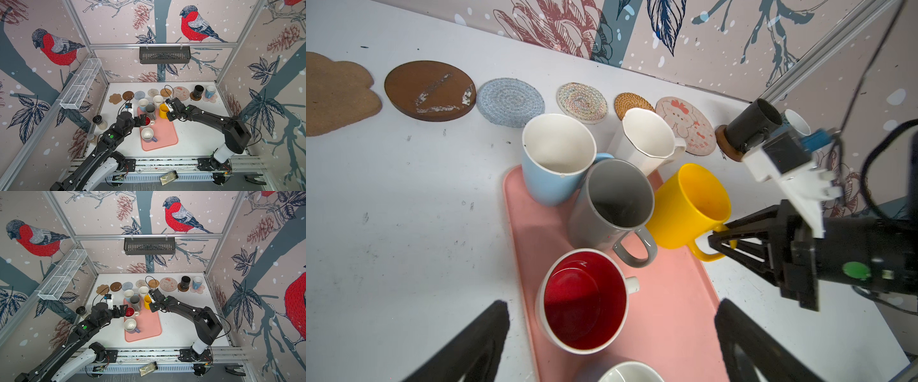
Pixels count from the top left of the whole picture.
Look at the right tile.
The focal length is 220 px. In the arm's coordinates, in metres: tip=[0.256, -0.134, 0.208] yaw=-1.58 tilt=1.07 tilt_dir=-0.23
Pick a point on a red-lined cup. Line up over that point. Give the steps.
Red-lined cup: at (584, 301)
Going straight down, the gripper lands at: (548, 324)
Gap right in the picture ≈ 0.041 m
Gap up in the picture ≈ 0.022 m
Picture right, in the arm's axes = (cos(yaw), sin(yaw)) = (cos(-1.58), sin(-1.58)) = (-0.009, -1.000)
Picture up, in the arm's axes = (-sin(yaw), cos(yaw)) = (1.000, -0.009)
Move = gap right * picture right + gap up * picture up = 0.041 * (-0.009, -1.000) + 0.022 * (1.000, -0.009) = (0.022, -0.041) m
Target = tip + move = (0.256, -0.134) + (0.022, -0.041) = (0.278, -0.175) m
Distance to move = sqrt(0.022^2 + (-0.041)^2) = 0.047 m
Lined up already (within 0.02 m)? 0.047 >= 0.02, so no
